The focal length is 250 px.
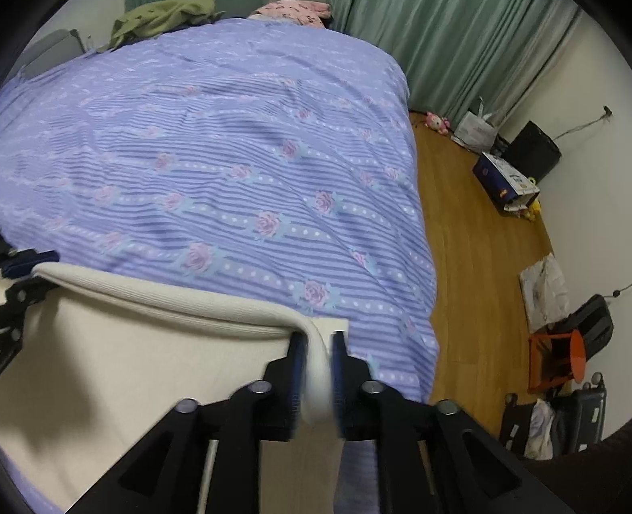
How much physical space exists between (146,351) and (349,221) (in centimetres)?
19.1

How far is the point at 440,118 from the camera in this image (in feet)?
4.711

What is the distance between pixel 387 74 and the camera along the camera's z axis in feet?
1.544

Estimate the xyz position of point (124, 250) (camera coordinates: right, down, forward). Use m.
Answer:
(-0.151, -0.007, 0.153)

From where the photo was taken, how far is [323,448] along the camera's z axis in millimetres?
117

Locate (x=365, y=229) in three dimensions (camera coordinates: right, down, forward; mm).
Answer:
(44, -25, 219)

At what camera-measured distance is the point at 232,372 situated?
124 millimetres

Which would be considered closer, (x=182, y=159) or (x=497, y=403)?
(x=182, y=159)

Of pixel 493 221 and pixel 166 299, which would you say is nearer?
pixel 166 299

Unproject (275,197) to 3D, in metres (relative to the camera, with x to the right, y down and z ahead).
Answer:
(-0.035, -0.052, 0.210)

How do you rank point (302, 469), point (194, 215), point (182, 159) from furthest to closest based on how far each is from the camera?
point (182, 159) → point (194, 215) → point (302, 469)

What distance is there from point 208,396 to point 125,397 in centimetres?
6.5

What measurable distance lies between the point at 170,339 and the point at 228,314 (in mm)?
52

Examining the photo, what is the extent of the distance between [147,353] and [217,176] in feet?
0.518

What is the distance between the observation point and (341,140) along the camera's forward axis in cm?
26.9

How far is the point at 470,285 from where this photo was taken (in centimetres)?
90.2

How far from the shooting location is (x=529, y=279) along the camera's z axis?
35.70 inches

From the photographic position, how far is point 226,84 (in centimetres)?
28.6

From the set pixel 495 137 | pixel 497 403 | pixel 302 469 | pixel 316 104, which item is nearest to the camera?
pixel 302 469

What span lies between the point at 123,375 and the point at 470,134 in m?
2.018

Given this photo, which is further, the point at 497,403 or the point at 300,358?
the point at 497,403

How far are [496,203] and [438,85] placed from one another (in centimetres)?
93.5

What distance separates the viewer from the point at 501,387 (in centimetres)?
70.8
